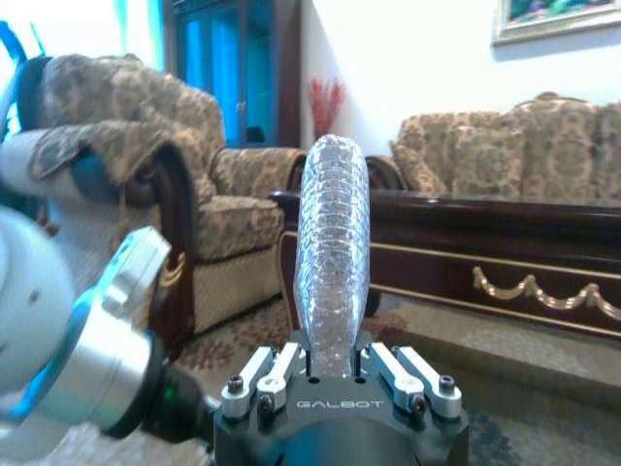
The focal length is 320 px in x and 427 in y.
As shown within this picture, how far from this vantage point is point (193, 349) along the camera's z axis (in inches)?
50.51

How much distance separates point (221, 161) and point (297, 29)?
174.0 cm

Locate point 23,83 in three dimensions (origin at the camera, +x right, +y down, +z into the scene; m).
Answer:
(-1.286, -0.510, 1.384)

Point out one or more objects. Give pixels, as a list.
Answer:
- clear bottle [334, 249]

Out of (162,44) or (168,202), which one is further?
(162,44)

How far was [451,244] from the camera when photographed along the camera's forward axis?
2.578ft

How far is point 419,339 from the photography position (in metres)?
1.413

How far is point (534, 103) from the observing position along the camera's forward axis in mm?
2161

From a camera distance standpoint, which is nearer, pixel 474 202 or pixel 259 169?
pixel 474 202

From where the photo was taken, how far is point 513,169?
6.706ft

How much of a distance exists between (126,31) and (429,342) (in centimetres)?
385.0

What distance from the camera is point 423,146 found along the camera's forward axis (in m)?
2.417

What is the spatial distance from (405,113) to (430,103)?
0.216 meters

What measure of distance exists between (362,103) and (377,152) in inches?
15.80

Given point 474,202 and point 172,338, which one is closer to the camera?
point 474,202

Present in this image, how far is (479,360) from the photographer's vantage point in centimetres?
125.2

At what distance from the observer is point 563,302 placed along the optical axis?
679 millimetres

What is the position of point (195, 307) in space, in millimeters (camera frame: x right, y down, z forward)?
(-484, 210, 1275)
